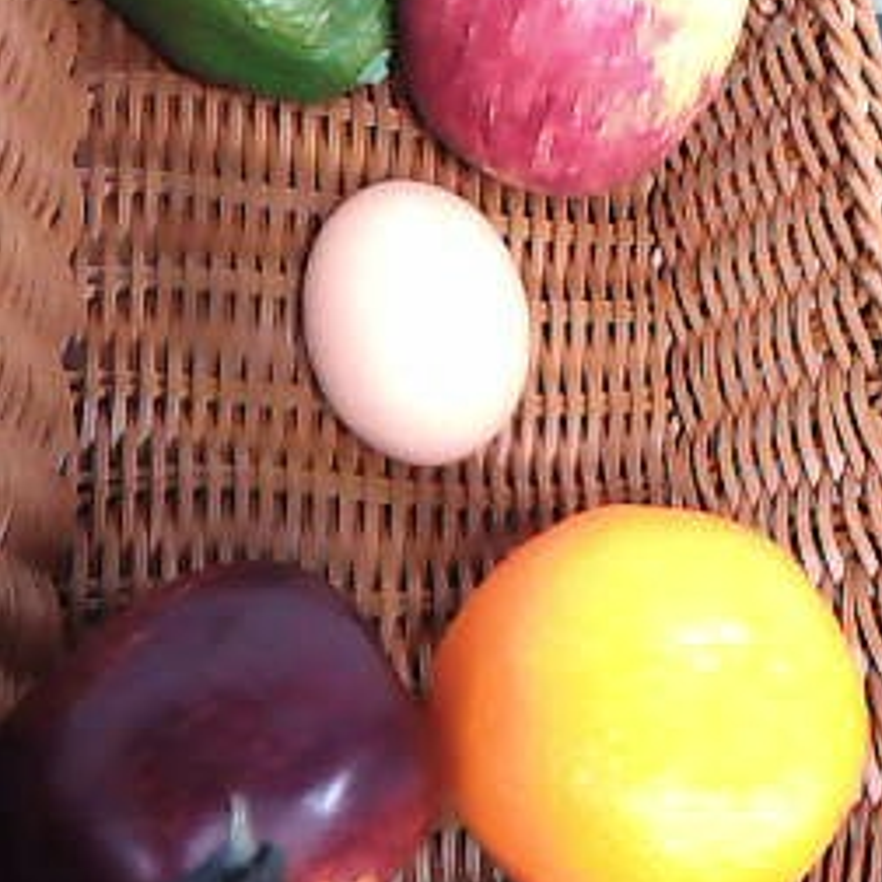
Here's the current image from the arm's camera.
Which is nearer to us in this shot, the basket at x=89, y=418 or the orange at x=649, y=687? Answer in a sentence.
Between the basket at x=89, y=418 and the orange at x=649, y=687, the one closer to the camera is the orange.

